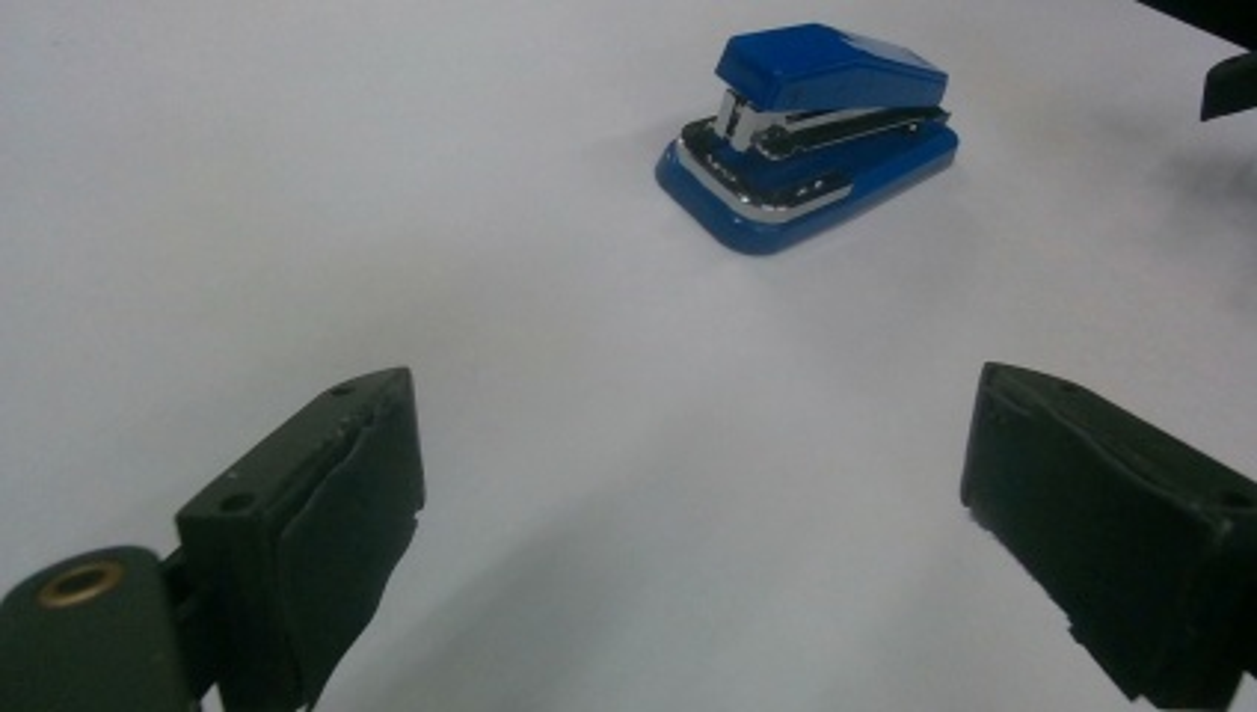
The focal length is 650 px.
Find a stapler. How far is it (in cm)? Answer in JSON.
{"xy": [825, 134], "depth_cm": 22.7}
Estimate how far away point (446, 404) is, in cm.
16.2
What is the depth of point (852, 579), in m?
0.15
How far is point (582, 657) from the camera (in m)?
0.13
